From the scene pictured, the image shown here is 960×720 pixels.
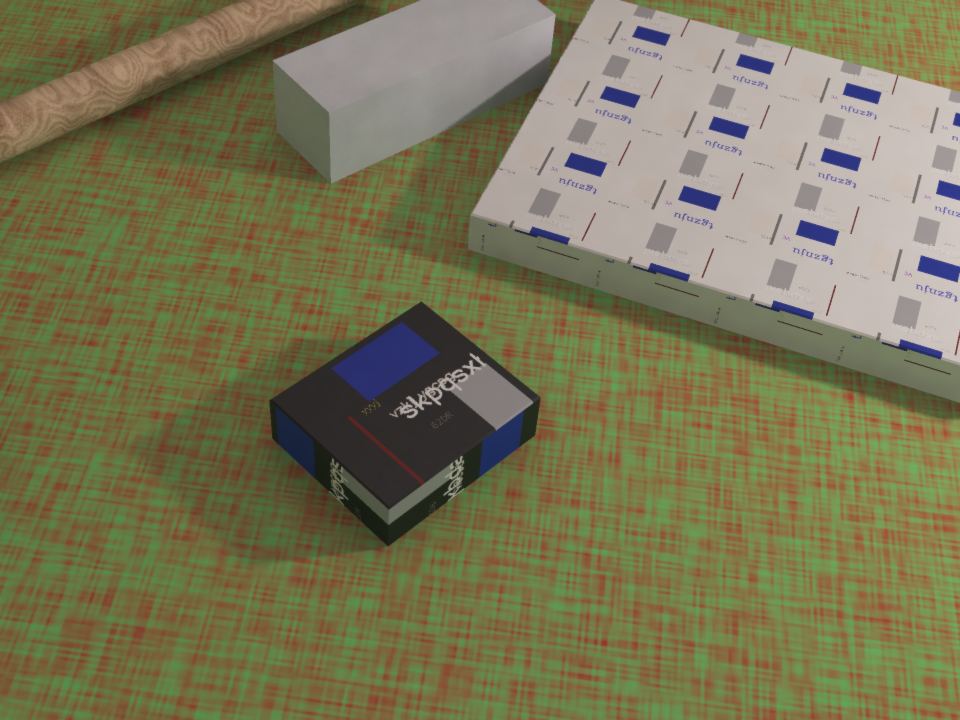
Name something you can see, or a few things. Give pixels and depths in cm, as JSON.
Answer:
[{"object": "block", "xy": [408, 78], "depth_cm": 65.5}]

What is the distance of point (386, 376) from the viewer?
557 mm

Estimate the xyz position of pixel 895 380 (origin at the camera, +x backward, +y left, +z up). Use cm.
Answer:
(-60.4, -17.9, -0.9)

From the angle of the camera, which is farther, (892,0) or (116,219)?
(892,0)

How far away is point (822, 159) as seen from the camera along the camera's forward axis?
666mm

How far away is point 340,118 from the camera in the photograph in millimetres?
642

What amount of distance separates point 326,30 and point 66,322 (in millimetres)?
236

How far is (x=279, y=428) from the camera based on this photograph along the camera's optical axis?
553mm

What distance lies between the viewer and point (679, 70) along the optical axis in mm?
705

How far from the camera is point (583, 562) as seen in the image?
536 mm

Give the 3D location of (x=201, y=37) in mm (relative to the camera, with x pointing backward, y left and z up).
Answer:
(-697, 138, 160)

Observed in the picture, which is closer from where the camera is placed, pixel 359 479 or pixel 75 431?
pixel 359 479

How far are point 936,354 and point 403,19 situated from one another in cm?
29.8

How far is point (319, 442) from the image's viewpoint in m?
0.533

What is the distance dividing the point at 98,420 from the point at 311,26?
10.99 inches

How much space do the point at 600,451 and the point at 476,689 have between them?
12.0 centimetres

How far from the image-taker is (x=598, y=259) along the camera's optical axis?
2.025 ft
